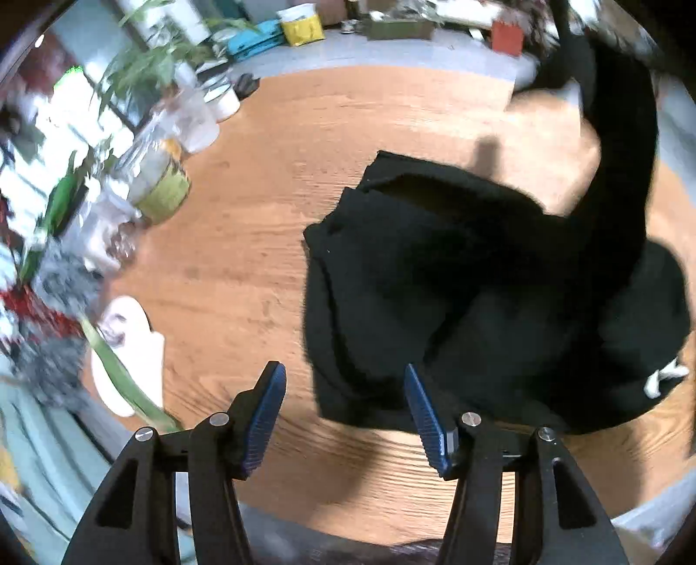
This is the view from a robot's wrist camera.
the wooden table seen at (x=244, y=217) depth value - 29.4 cm.
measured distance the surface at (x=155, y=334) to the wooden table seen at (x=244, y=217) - 18.2 cm.
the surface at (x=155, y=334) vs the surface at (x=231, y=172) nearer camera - The surface at (x=155, y=334).
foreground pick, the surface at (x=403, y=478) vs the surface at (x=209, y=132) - The surface at (x=403, y=478).
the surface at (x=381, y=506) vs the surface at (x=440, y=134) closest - The surface at (x=381, y=506).
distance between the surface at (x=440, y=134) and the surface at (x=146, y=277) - 43.7 cm.
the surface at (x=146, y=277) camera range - 30.1 cm.
